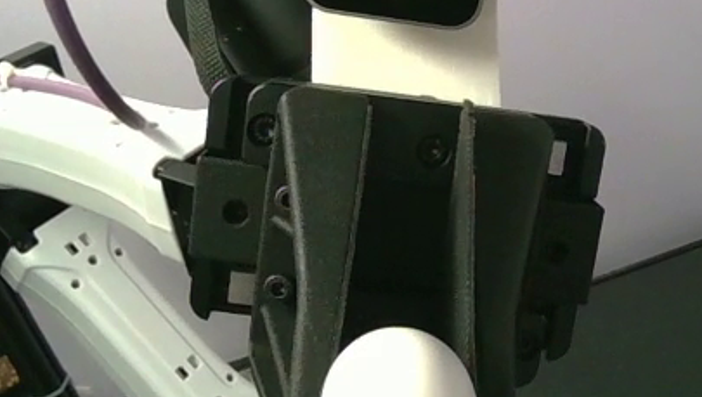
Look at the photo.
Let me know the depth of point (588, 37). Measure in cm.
73.1
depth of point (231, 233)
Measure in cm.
20.4
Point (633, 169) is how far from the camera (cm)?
79.7
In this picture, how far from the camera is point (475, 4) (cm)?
17.2
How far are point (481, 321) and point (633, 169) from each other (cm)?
72.6
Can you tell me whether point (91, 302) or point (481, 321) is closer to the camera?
point (481, 321)
